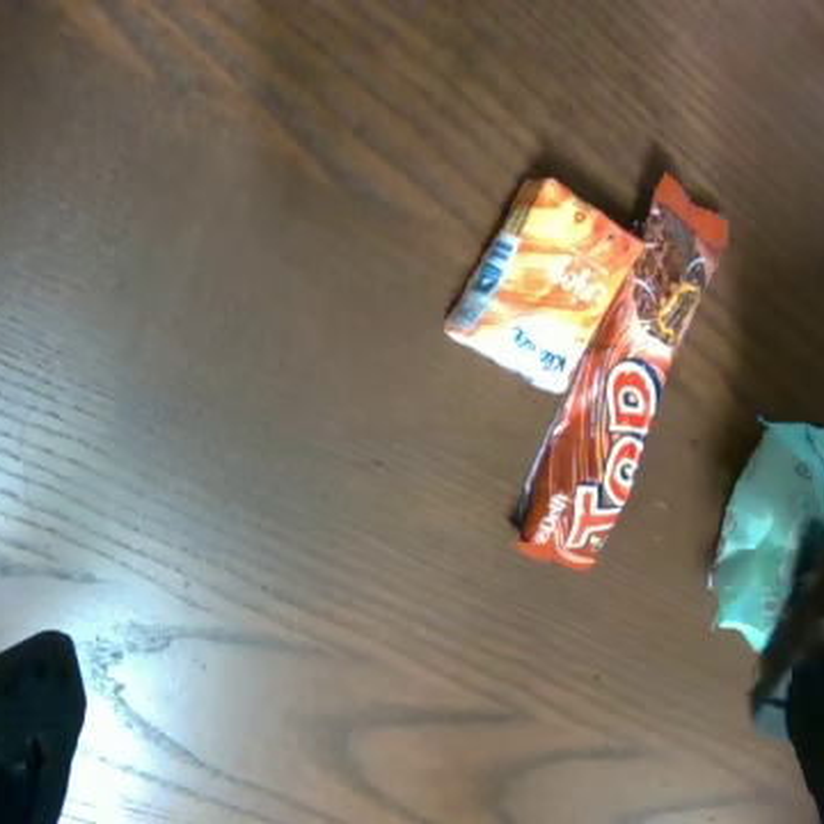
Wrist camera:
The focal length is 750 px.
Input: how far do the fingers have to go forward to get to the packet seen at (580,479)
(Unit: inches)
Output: 8.5
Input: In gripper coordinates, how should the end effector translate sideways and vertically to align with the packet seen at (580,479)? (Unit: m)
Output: 0.067 to the right and 0.100 down
